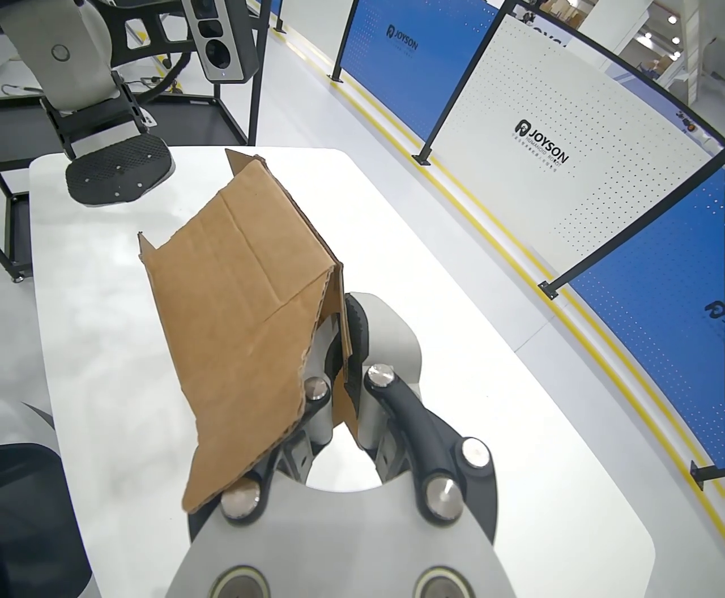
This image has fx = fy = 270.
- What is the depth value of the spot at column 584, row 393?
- It's 140.9cm away.
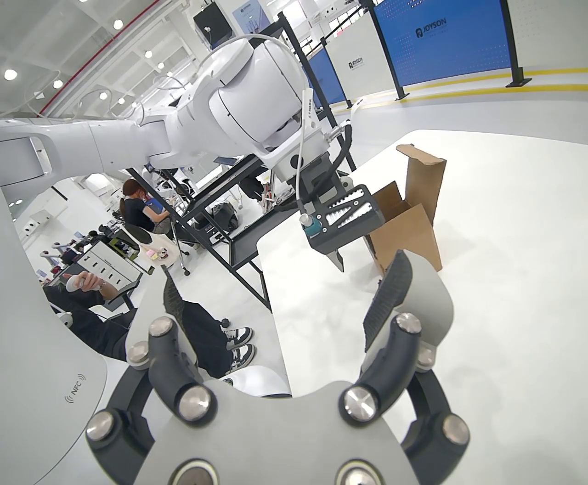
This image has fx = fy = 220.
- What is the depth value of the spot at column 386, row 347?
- It's 7.0cm away.
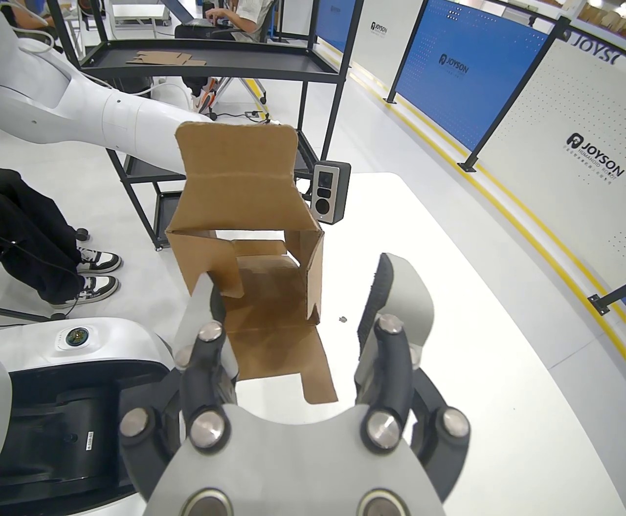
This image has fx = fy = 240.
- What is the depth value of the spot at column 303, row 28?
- It's 309.5cm away.
